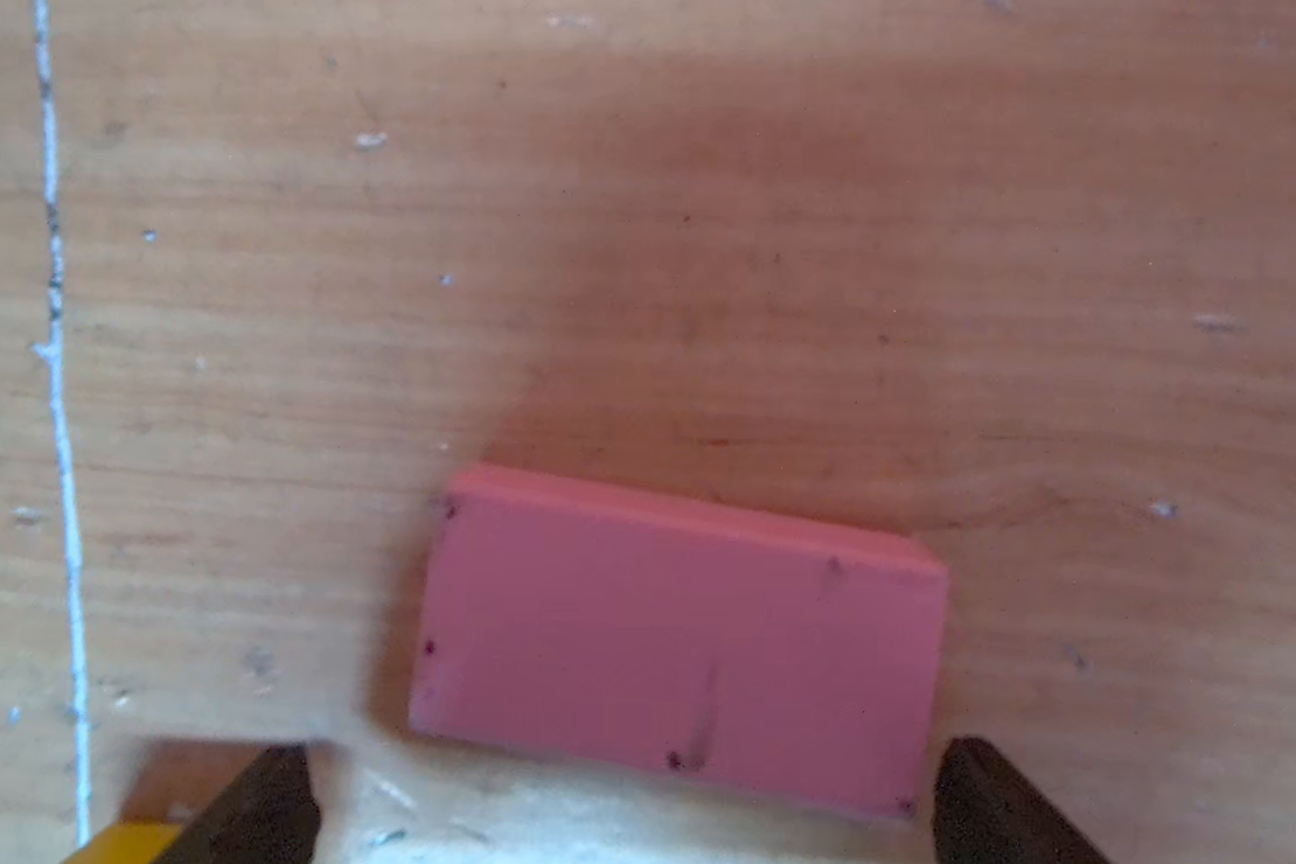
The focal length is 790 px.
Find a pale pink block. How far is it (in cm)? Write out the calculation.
Pixel: (648, 631)
Opposite edges: (425, 595), (934, 684)
Apparent span = √((934 - 425)² + (684 - 595)²) = 517 px
True span ≈ 6.1 cm
Depth = focal length · true span / apparent span = 790 · 6.1 / 517 = 9.3 cm
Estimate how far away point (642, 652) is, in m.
0.094
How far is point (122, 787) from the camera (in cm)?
11.3
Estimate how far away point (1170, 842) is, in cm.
10.3
